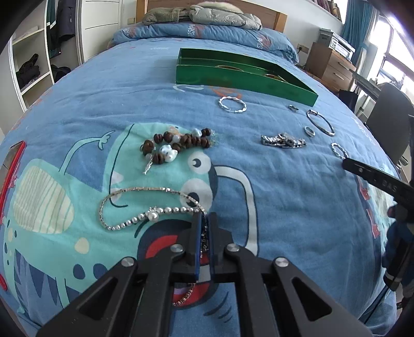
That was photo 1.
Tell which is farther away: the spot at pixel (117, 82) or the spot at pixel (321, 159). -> the spot at pixel (117, 82)
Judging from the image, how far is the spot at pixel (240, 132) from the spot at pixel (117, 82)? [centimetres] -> 24.9 cm
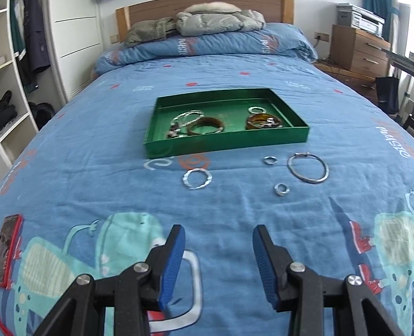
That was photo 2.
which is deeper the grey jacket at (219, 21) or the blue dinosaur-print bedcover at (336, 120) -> the grey jacket
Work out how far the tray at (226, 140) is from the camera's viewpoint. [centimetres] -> 33.2 cm
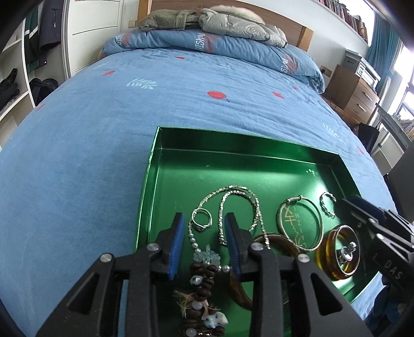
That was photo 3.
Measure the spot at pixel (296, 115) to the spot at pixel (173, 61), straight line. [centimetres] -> 48.1 cm
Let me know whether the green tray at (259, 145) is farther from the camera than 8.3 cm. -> yep
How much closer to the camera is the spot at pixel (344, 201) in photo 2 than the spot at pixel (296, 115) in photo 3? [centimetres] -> 11.4 cm
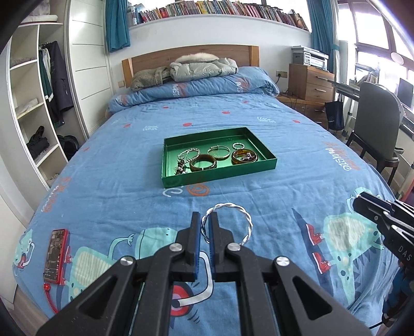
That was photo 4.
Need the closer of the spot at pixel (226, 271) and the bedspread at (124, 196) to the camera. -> the spot at pixel (226, 271)
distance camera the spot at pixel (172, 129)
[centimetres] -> 67.5 cm
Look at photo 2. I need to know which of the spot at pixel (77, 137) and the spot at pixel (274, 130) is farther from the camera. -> the spot at pixel (77, 137)
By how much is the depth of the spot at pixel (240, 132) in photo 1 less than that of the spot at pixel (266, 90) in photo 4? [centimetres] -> 107.2 cm
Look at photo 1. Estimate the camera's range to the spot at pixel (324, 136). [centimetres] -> 20.2 cm
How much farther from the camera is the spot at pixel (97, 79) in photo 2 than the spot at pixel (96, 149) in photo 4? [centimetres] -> 40.4 cm
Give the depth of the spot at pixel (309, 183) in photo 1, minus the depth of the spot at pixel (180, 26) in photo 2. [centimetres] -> -90.1 cm
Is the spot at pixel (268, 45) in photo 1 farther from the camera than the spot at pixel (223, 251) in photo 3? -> yep
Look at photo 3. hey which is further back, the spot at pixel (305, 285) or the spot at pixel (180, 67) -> the spot at pixel (180, 67)
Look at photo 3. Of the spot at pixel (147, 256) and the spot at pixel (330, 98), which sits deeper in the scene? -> the spot at pixel (330, 98)
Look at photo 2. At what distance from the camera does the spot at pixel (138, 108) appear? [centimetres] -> 52.1 cm
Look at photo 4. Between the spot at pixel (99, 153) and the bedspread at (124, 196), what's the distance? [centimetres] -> 37.0 cm
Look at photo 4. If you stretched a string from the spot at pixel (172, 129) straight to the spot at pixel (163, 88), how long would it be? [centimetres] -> 74.5 cm
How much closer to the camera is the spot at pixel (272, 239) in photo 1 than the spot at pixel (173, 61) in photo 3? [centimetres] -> 37.7 cm
